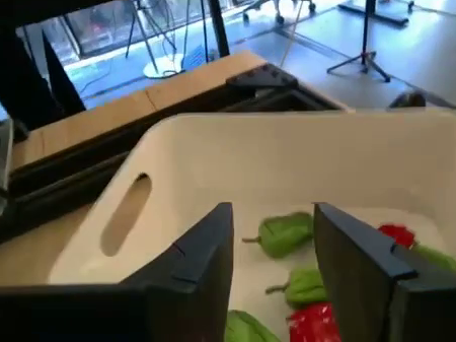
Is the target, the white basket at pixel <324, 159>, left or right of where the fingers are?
right
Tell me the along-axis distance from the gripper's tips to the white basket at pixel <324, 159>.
10.0 centimetres
